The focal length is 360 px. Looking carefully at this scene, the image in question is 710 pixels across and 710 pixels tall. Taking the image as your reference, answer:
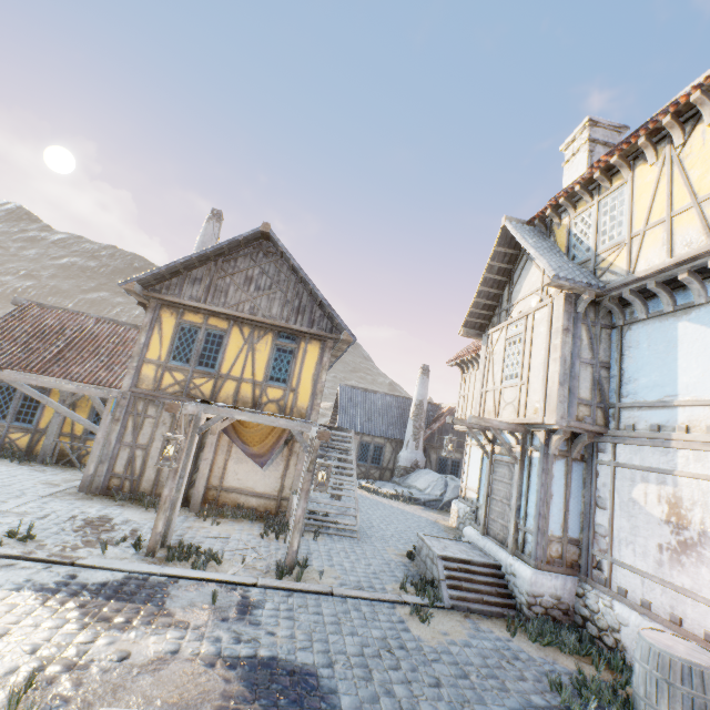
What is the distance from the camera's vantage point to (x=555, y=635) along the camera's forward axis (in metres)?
6.57

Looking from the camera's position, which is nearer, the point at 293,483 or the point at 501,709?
the point at 501,709

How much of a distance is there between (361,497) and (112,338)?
13165mm

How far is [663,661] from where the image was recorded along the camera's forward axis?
14.9 ft

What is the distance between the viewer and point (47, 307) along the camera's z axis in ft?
49.7

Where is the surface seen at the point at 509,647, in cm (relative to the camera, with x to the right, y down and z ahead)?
(266, 503, 611)

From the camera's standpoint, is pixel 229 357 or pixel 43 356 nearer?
pixel 229 357

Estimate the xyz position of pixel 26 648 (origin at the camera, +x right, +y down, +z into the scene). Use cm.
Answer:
(-378, 337, 408)

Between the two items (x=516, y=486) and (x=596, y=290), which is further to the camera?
(x=516, y=486)

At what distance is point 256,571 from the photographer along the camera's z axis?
23.4 feet

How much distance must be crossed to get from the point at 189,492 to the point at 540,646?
9.30 meters

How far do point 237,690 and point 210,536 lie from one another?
5017 millimetres

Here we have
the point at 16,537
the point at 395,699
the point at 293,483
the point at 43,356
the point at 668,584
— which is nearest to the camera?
the point at 395,699

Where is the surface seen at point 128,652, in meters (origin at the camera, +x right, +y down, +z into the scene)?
(-2.76, 3.62, 4.31)

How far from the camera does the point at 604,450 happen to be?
7.52 meters

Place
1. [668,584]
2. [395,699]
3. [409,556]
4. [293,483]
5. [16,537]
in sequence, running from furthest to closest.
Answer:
[293,483] > [409,556] > [16,537] > [668,584] > [395,699]

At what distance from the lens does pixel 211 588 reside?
6168 millimetres

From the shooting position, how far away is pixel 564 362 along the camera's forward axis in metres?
7.76

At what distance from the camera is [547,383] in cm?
800

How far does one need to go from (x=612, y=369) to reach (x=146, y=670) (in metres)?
9.41

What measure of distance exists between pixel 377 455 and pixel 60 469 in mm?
16042

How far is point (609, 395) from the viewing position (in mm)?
7680

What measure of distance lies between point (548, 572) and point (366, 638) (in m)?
4.21
